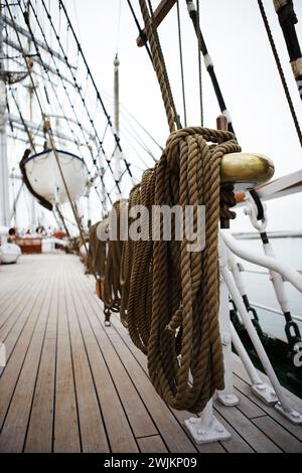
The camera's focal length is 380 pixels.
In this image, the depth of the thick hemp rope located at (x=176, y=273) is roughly 104cm.
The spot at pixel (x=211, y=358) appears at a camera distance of 93cm.
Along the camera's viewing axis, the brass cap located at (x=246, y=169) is 90cm out.
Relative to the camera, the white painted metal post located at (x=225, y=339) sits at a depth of 134cm.
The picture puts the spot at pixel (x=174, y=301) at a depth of 104cm.
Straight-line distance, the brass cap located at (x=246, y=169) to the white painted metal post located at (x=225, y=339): 68cm.
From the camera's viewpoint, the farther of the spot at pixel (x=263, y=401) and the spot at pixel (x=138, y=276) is the spot at pixel (x=263, y=401).
